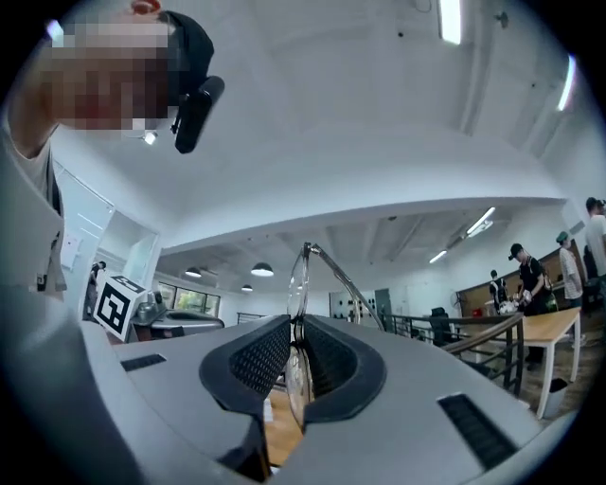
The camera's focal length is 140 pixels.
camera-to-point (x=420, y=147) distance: 4.2 feet
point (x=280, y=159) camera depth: 6.1 feet
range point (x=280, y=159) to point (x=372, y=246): 14.8 feet
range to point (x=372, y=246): 16.5 feet
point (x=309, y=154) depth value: 5.7 feet
